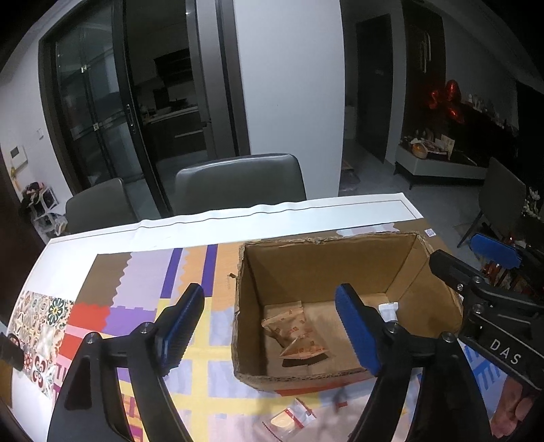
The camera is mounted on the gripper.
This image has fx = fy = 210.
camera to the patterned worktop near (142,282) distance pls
Its depth is about 38.8 centimetres.
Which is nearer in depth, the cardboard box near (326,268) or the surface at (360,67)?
That would be the cardboard box near (326,268).
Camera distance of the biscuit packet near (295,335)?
The depth is 24.4 centimetres.
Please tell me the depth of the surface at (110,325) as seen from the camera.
30.1 centimetres, roughly.
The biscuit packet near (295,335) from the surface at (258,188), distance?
They're about 42.1 centimetres apart.
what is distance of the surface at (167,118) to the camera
Maybe 254.7 centimetres.
